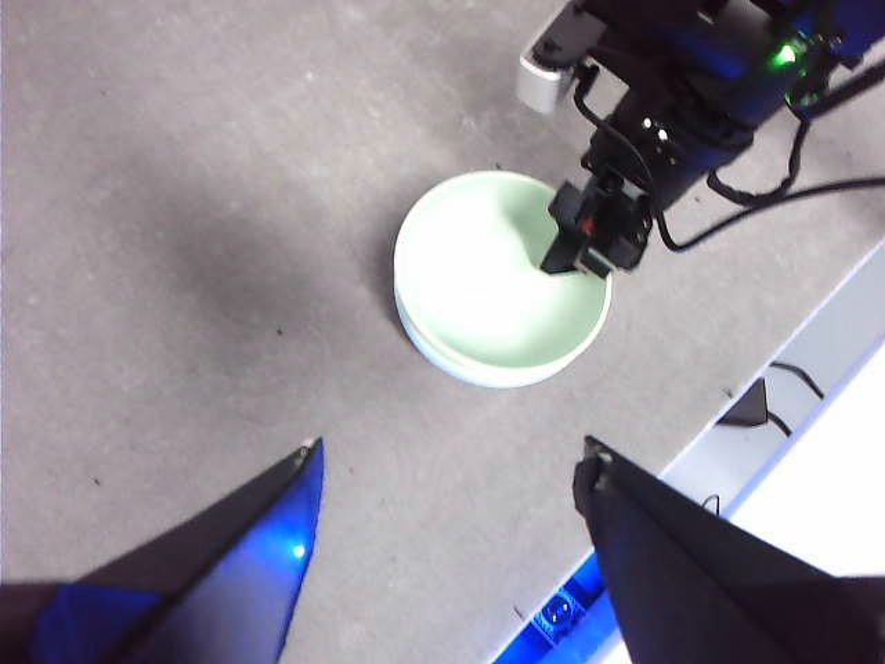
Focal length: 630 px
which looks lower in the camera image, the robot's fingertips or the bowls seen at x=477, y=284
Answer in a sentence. The robot's fingertips are lower in the camera image.
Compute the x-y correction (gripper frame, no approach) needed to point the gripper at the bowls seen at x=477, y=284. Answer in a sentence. You'd move 1.8 cm to the right and 5.1 cm down.
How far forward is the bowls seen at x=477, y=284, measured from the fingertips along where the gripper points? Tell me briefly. The bowls seen at x=477, y=284: 31.2 cm.
